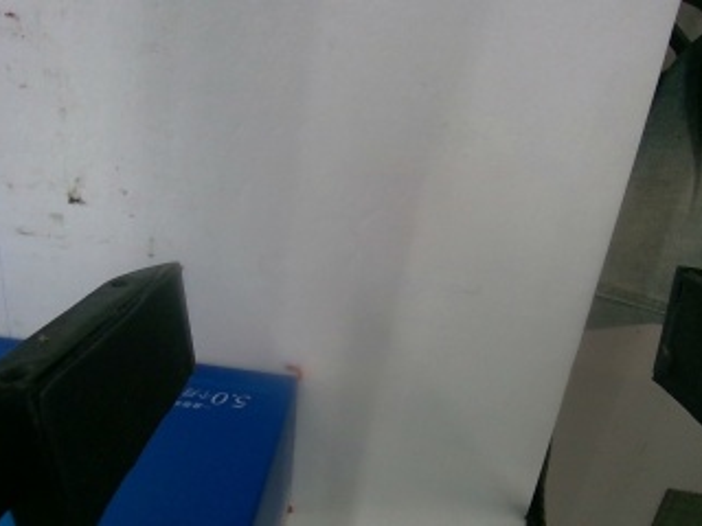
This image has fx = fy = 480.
Prompt: How far from the spot at pixel (220, 248) is the spot at pixel (485, 64)? I need it in cm. Leave out the unit.
Response: 14.9

Prompt: Check which of the spot at pixel (108, 476) and the spot at pixel (220, 248) is farther from the camera.
Response: spot at pixel (220, 248)

Prompt: Judging by depth only, is the spot at pixel (42, 106) nearer to the viewer than the spot at pixel (667, 130)?
Response: Yes

Prompt: Which of the spot at pixel (257, 375) and the spot at pixel (485, 64) is at the front, depth-wise?
Response: spot at pixel (485, 64)

Prompt: distance camera the spot at pixel (457, 95)
I need it in cm. Leave out the unit.
Response: 20.8

